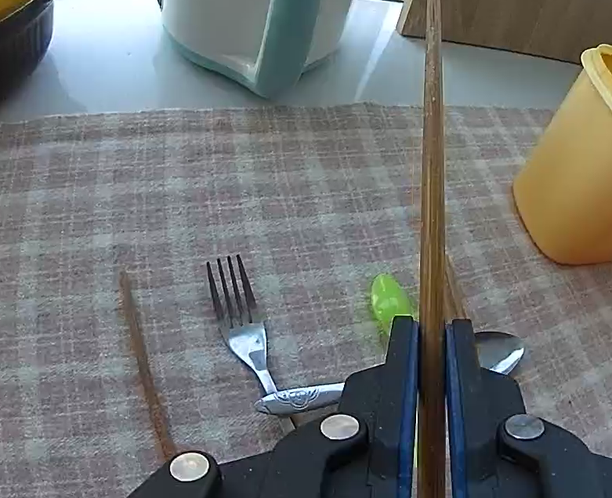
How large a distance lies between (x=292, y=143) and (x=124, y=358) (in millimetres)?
191

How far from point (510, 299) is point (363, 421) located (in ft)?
0.841

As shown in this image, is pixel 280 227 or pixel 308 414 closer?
pixel 308 414

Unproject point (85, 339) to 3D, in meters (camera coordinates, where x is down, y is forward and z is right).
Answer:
(0.050, 0.241, -0.122)

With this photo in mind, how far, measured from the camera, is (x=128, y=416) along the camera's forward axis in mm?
225

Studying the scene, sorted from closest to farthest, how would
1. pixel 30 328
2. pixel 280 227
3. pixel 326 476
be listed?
1. pixel 326 476
2. pixel 30 328
3. pixel 280 227

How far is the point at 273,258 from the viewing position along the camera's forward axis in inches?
11.50

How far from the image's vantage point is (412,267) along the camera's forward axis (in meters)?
0.308

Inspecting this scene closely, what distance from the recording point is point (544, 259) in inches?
13.11

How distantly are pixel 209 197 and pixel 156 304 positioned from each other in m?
0.081

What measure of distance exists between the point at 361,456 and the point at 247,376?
0.588 feet

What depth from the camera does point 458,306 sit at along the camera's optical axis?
286 millimetres

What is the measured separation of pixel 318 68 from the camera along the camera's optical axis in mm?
409

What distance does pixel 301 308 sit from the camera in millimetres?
278

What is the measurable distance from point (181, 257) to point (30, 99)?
7.56 inches

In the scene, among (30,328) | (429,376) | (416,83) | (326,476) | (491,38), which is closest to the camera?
(326,476)

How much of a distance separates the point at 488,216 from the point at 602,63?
0.145 m

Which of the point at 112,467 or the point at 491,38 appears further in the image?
the point at 491,38

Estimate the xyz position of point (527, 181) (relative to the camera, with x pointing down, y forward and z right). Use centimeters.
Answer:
(-5.1, 34.1, 16.9)

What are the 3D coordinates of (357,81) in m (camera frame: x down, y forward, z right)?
(-0.148, 0.409, 0.042)

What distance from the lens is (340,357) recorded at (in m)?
0.266

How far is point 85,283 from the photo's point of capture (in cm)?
25.8
